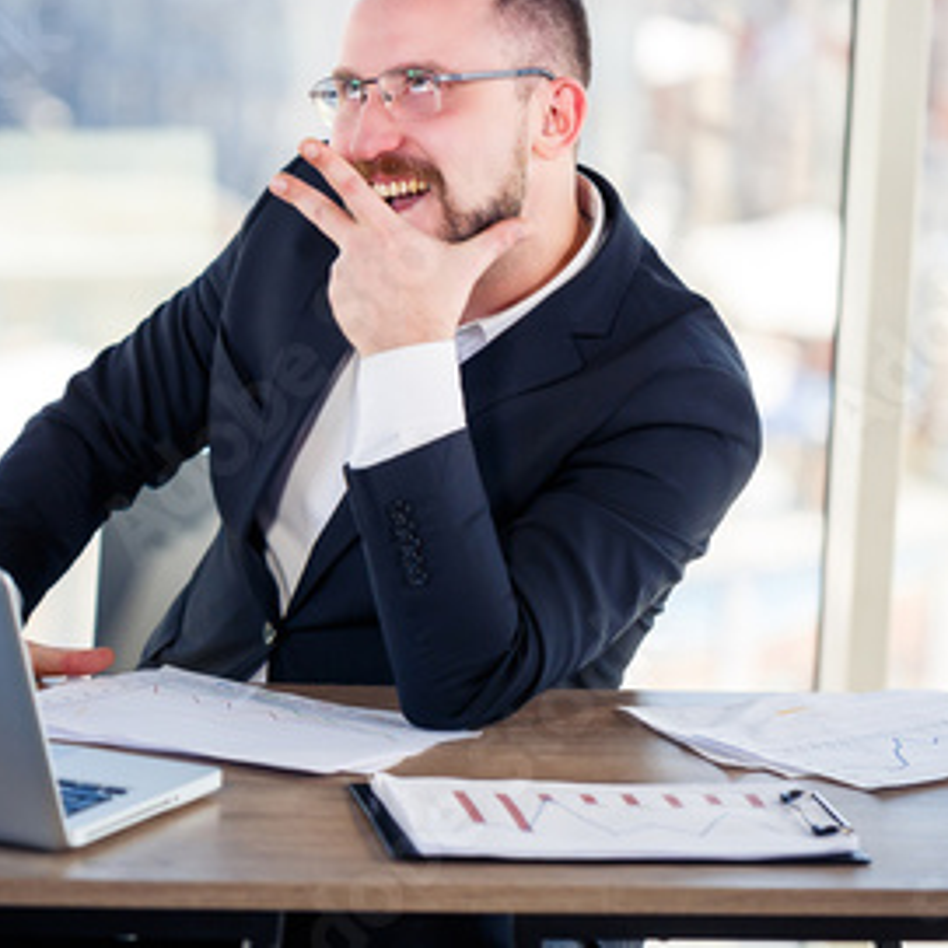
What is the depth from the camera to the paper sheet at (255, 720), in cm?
346.6
